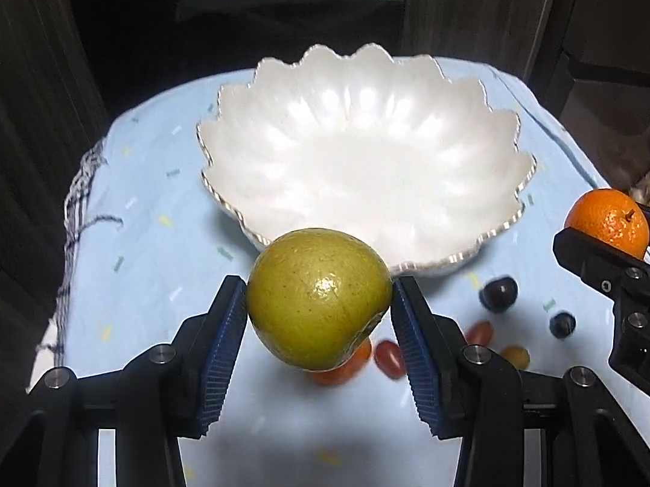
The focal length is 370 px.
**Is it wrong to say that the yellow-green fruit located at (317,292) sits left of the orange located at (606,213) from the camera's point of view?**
no

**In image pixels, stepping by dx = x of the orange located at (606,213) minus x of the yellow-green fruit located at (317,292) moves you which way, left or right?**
right

